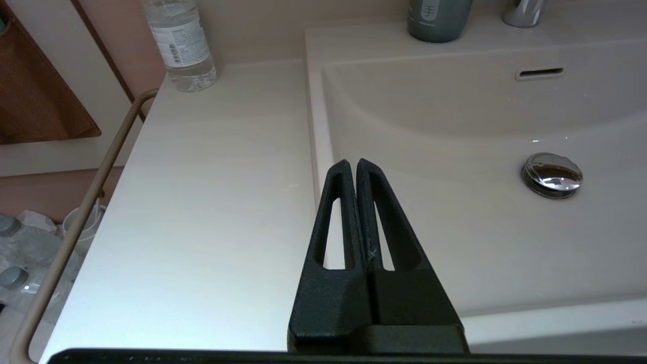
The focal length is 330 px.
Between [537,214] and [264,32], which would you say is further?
[264,32]

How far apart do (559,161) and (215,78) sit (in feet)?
1.613

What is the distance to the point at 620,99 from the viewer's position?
446mm

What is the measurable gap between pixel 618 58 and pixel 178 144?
1.881ft

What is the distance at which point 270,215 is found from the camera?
0.322 m

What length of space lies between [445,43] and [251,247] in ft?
1.173

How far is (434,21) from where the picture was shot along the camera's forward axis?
40.5 centimetres

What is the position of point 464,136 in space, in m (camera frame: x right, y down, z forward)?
(0.205, -0.077, 0.470)

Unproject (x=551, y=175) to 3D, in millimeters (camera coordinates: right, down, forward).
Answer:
(291, -19, 411)

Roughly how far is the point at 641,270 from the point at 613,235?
0.139 ft

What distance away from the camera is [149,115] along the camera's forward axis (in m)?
0.435

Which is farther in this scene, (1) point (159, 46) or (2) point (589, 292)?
(1) point (159, 46)

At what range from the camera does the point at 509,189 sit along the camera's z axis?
41.9cm

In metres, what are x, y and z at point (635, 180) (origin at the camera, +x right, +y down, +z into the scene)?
(0.395, -0.012, 0.407)

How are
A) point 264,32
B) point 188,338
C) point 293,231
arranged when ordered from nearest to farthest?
1. point 188,338
2. point 293,231
3. point 264,32

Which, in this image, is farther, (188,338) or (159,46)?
(159,46)

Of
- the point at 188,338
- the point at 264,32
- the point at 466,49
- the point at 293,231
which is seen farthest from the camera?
the point at 264,32

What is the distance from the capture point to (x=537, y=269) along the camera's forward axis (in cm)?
34.6

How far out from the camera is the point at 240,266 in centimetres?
28.5

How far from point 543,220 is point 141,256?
0.439 meters

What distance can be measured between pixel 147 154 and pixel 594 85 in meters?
0.588

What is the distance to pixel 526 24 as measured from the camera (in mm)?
439

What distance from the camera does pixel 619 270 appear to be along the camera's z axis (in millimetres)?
340
